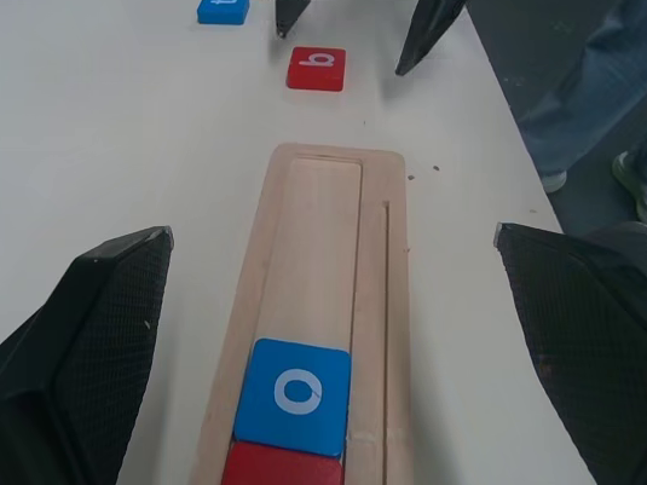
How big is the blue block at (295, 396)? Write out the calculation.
Actual span ≈ 2.8 cm
Edges: (243, 387), (347, 405)
Span in the image = sqrt((347 - 243)^2 + (405 - 387)^2) = 106 px
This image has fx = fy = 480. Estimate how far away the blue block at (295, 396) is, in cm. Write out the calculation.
Depth = focal length * actual span / span in the image = 480 * 2.8 / 106 = 12.7 cm
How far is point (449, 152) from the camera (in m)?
0.21
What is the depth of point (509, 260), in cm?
10.0
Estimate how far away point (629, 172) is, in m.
1.09
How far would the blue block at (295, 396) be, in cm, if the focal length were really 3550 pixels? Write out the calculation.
Depth = focal length * actual span / span in the image = 3550 * 2.8 / 106 = 93.8 cm
